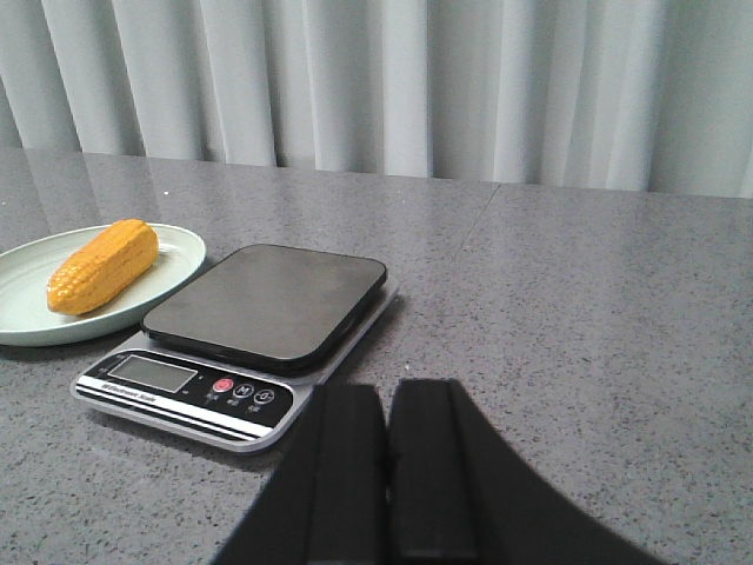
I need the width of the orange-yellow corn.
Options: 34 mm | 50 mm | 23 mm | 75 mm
50 mm
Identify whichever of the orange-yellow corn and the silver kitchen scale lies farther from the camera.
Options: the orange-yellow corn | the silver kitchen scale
the orange-yellow corn
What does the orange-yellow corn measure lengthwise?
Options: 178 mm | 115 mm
115 mm
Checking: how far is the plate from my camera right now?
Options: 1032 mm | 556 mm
556 mm
